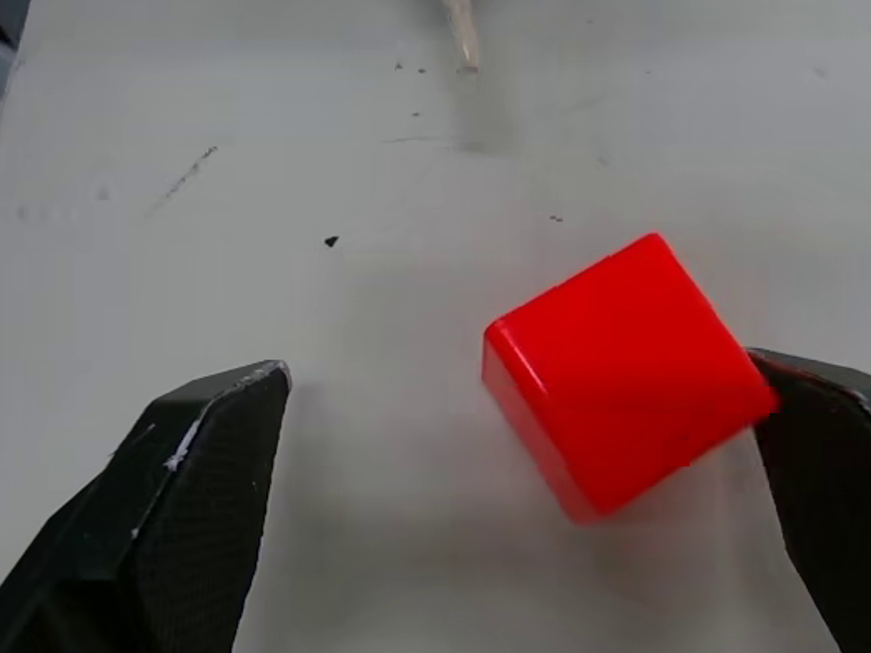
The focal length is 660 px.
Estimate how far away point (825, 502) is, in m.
0.079
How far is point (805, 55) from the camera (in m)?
0.133
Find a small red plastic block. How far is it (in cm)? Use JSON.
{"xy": [618, 373], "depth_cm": 8.4}
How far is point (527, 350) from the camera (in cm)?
8.6
